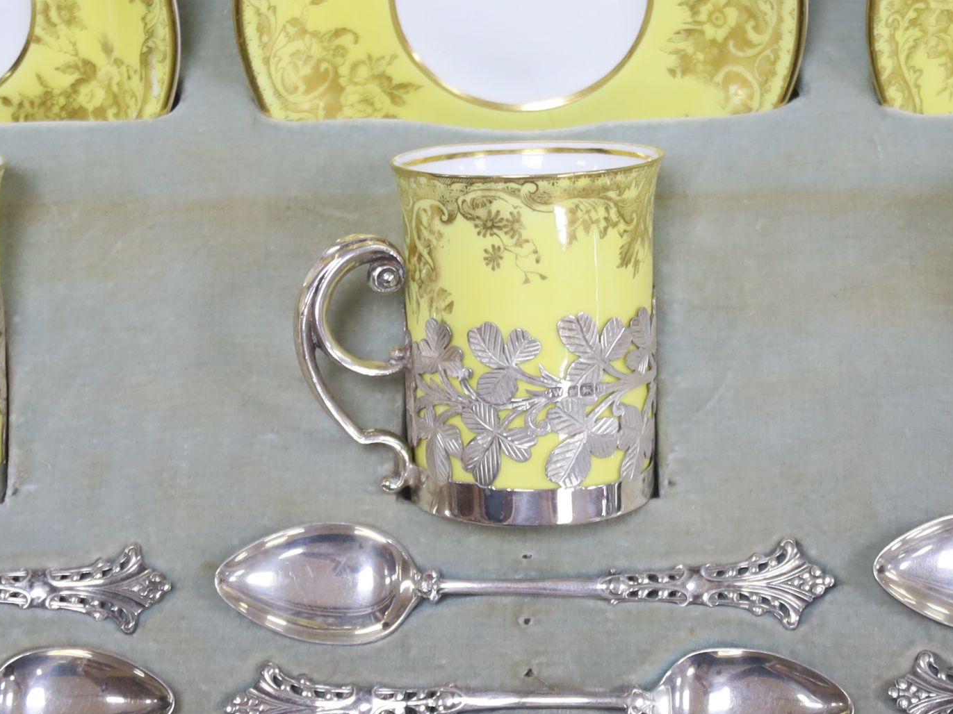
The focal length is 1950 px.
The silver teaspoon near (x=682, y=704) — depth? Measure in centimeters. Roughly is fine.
31 cm
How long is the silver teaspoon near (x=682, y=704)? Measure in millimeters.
99 mm
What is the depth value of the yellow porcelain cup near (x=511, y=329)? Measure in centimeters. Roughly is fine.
30 cm
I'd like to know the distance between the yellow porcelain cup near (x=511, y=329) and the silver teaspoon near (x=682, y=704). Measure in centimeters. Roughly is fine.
7 cm
